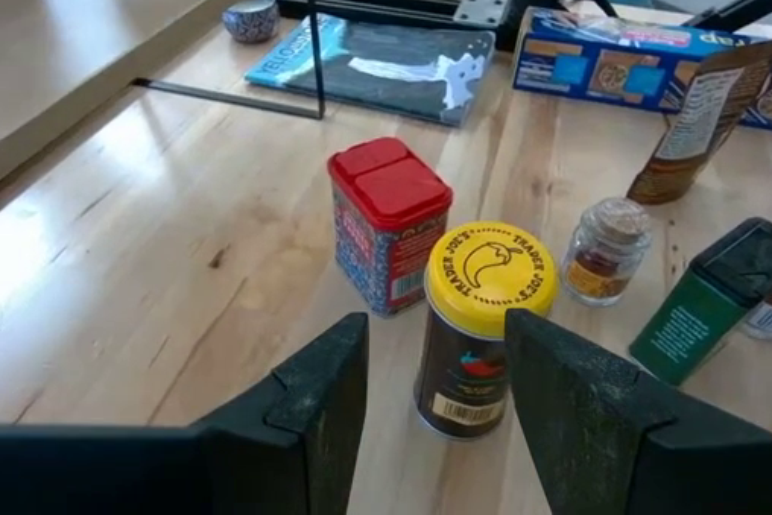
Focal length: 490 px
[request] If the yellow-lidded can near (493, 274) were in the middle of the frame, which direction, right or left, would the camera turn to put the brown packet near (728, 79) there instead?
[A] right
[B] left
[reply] [A] right
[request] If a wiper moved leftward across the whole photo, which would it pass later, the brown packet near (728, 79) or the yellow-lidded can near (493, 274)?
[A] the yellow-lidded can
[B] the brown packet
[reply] [A] the yellow-lidded can
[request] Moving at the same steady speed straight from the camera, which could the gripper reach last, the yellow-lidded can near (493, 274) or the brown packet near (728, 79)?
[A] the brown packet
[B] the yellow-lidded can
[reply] [A] the brown packet
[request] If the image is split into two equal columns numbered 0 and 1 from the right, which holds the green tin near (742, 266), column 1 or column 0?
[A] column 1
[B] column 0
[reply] [B] column 0
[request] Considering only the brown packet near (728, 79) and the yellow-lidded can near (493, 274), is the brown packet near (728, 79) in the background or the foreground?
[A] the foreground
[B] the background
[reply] [B] the background
